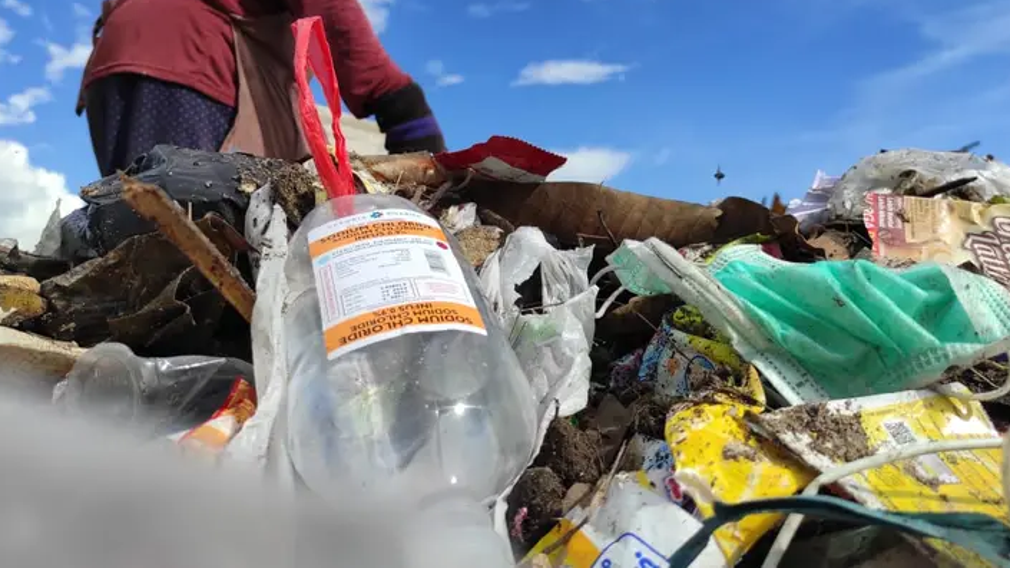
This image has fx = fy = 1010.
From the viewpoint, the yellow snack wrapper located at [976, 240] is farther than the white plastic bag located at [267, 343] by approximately 17 cm.
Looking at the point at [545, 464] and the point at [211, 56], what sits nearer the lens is the point at [545, 464].
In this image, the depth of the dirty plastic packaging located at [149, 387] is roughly 41 cm.
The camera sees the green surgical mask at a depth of 41 cm.
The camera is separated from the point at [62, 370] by 41 cm.
